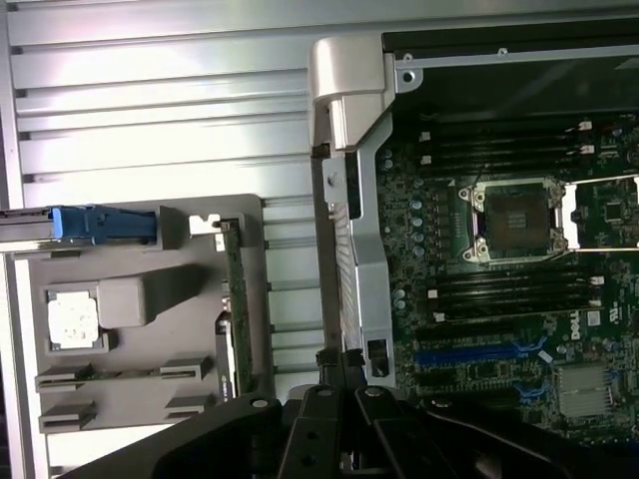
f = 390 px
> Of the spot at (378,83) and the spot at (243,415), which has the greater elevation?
It's the spot at (243,415).
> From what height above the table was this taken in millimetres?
It's 360 mm up.
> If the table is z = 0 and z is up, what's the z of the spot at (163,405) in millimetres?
Its height is 0 mm.
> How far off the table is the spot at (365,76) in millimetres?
Its height is 158 mm.
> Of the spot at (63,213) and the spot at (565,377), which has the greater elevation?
The spot at (63,213) is higher.
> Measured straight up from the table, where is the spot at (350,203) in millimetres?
Its height is 140 mm.
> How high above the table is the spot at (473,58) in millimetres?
It's 154 mm up.
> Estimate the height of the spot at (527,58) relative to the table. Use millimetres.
Its height is 150 mm.
